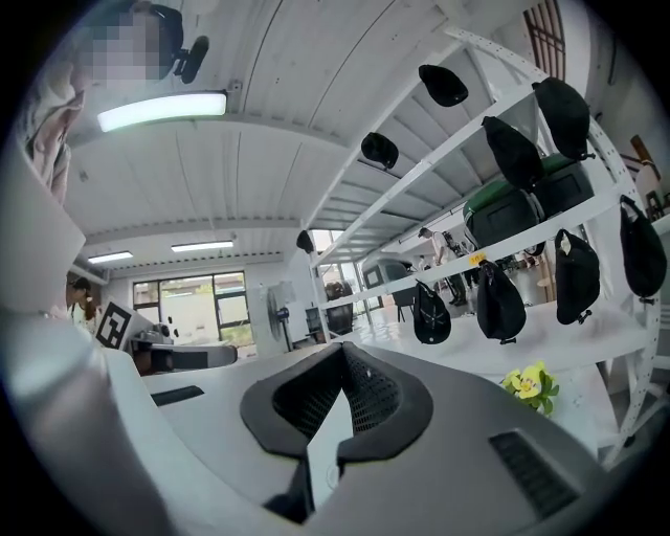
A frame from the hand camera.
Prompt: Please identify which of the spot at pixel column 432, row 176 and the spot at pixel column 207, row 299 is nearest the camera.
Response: spot at pixel column 432, row 176

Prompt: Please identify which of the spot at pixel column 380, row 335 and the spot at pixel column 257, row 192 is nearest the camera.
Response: spot at pixel column 380, row 335

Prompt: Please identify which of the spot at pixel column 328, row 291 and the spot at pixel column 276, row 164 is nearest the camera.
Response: spot at pixel column 276, row 164

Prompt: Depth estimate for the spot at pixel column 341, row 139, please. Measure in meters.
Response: 1.6

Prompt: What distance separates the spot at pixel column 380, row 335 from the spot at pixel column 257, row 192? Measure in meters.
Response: 2.5

